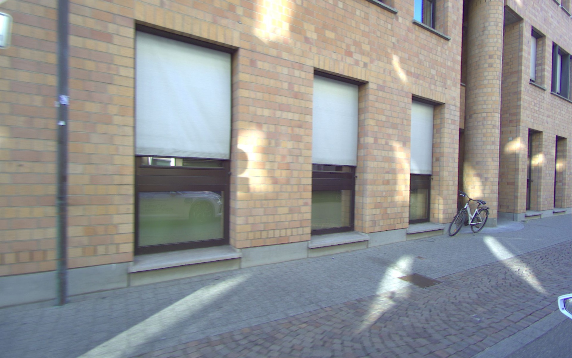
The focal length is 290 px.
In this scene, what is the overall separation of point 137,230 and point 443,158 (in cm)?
753

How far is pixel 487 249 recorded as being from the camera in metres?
6.57

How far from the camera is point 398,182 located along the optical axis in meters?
6.89

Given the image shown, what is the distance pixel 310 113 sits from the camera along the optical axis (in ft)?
18.1

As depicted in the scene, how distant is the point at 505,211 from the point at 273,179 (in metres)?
10.6

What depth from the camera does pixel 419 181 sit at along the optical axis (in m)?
7.94

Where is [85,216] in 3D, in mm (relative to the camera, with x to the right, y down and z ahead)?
(-2506, 422, 3619)

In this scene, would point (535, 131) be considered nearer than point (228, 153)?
No

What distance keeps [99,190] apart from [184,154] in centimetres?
126

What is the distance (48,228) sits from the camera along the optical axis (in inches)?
135

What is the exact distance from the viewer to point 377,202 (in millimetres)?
6564

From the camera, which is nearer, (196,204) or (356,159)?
(196,204)

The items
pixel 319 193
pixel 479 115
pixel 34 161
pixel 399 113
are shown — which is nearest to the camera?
pixel 34 161

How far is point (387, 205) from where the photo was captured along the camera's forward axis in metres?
6.72

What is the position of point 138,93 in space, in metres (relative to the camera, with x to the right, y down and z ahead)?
(-2.15, -1.21, 4.21)

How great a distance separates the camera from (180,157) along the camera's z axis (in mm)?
4548

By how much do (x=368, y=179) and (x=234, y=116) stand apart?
3.19 metres

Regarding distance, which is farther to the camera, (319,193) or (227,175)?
(319,193)

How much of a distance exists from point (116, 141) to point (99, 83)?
0.72 metres

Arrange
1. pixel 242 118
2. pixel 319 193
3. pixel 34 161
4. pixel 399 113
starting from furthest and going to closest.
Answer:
pixel 399 113
pixel 319 193
pixel 242 118
pixel 34 161

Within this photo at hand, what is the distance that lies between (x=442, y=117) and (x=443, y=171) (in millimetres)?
1405

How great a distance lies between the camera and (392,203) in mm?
6836

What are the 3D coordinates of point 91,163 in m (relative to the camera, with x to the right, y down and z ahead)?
(-2.47, -0.22, 3.68)
